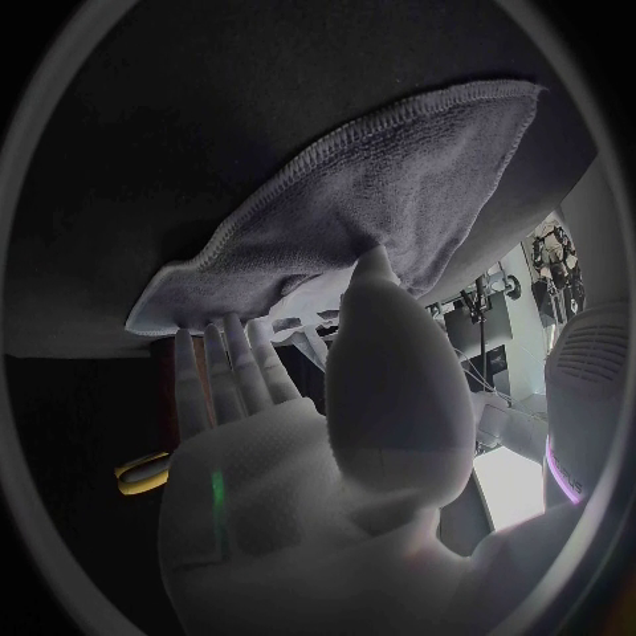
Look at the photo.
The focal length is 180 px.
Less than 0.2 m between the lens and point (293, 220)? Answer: Yes
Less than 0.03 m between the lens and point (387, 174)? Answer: No
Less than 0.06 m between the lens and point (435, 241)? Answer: No
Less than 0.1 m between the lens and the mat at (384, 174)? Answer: Yes
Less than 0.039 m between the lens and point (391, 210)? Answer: No
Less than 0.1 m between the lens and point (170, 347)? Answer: No
